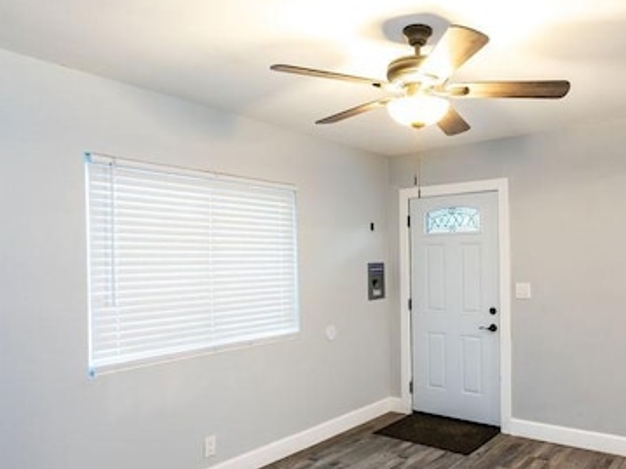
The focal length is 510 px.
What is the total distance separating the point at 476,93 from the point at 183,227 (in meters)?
1.98

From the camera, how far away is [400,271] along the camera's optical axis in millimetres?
4721

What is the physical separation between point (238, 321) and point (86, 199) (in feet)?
3.98

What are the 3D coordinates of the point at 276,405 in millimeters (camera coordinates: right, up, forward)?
(-246, -1252, 3778)

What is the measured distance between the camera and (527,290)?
3851mm

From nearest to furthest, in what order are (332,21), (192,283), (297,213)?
1. (332,21)
2. (192,283)
3. (297,213)

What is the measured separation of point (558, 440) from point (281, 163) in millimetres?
3006

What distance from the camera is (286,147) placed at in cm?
396

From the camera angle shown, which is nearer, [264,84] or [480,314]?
[264,84]

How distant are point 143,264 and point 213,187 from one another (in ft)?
2.24

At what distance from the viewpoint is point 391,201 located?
480 cm

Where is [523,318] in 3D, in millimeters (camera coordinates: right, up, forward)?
(1708, -678, 3872)

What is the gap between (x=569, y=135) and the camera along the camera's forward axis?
12.0 feet

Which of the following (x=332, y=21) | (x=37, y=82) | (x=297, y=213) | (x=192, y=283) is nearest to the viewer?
(x=332, y=21)

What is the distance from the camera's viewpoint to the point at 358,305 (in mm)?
4479

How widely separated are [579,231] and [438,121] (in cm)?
194

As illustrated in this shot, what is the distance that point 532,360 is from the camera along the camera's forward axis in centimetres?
380

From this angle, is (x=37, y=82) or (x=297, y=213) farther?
(x=297, y=213)

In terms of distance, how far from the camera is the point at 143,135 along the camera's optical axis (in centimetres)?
319

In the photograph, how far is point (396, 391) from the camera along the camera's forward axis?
472cm

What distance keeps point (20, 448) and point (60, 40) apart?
1913 mm

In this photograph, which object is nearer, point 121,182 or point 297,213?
point 121,182

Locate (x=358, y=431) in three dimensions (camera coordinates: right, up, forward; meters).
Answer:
(0.39, -1.66, 4.22)
